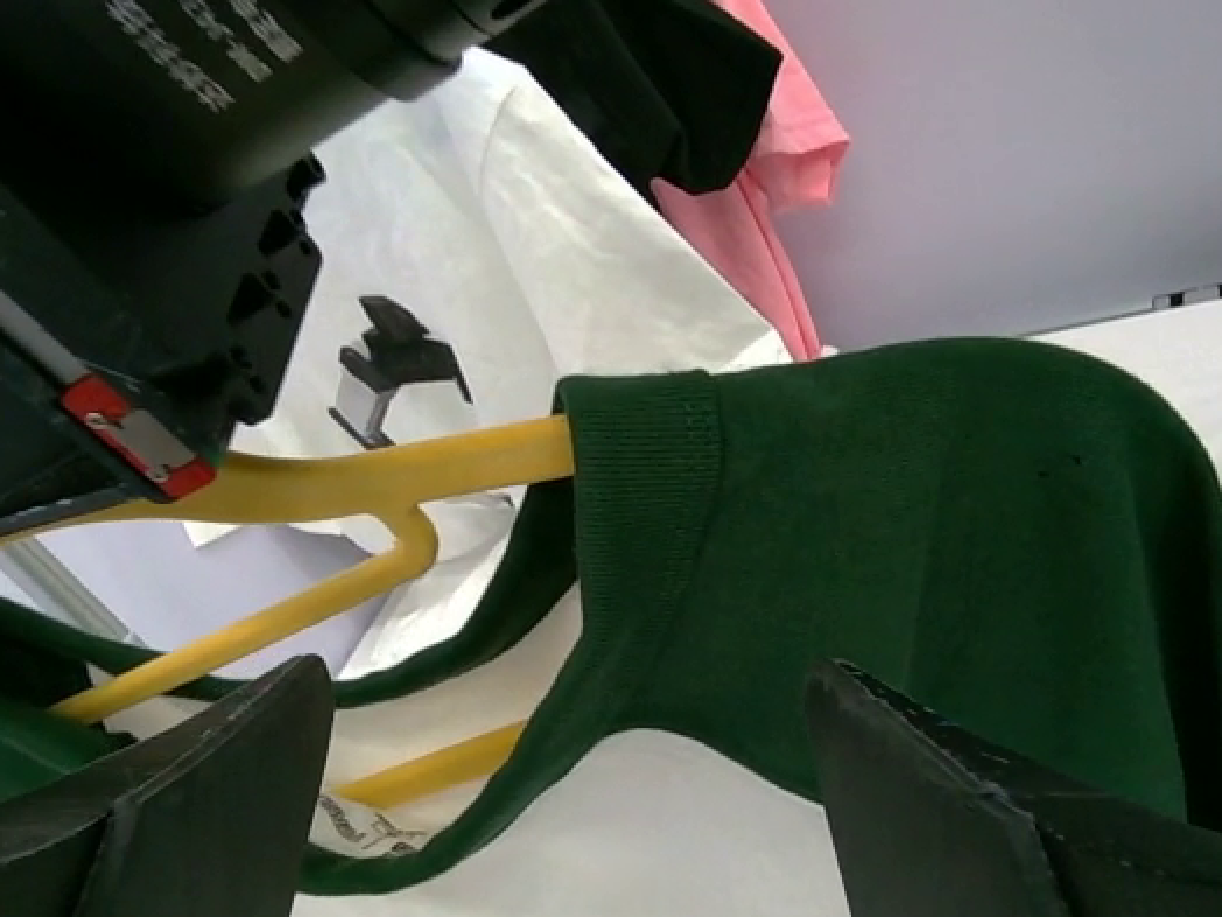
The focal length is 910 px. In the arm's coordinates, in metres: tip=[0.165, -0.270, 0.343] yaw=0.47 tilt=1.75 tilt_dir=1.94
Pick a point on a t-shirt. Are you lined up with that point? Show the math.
T-shirt: at (985, 523)
Where the gripper would land, going straight down: (575, 686)
Error right in the picture ≈ 0.072 m
Error up in the picture ≈ 0.033 m
Picture right, in the arm's axes = (cos(yaw), sin(yaw)) = (cos(0.47), sin(0.47)) = (0.892, 0.453)
Picture up, in the arm's axes = (-sin(yaw), cos(yaw)) = (-0.453, 0.892)
Move = error right × picture right + error up × picture up = 0.072 × (0.892, 0.453) + 0.033 × (-0.453, 0.892) = (0.049, 0.062) m
Target = tip + move = (0.165, -0.270) + (0.049, 0.062) = (0.214, -0.208) m
Length of the move = √(0.049² + 0.062²) = 0.079 m
Lined up (within 0.02 m)? 0.079 ≥ 0.02, so no
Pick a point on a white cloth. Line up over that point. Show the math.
White cloth: at (472, 208)
Where the gripper would land, going straight down: (575, 686)
Error right in the picture ≈ -0.063 m
Error up in the picture ≈ 0.363 m
Picture right, in the arm's axes = (cos(yaw), sin(yaw)) = (cos(0.47), sin(0.47)) = (0.892, 0.453)
Picture up, in the arm's axes = (-sin(yaw), cos(yaw)) = (-0.453, 0.892)
Move = error right × picture right + error up × picture up = -0.063 × (0.892, 0.453) + 0.363 × (-0.453, 0.892) = (-0.221, 0.295) m
Target = tip + move = (0.165, -0.270) + (-0.221, 0.295) = (-0.056, 0.025) m
Length of the move = √((-0.221)² + 0.295²) = 0.369 m
Lined up already (within 0.02 m)? 0.369 ≥ 0.02, so no
